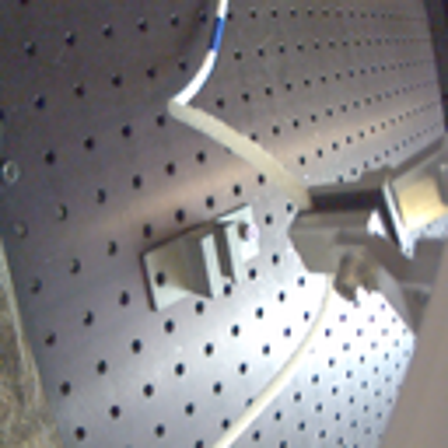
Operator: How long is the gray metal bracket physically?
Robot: 3.1 inches
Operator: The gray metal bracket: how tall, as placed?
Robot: 1.1 inches
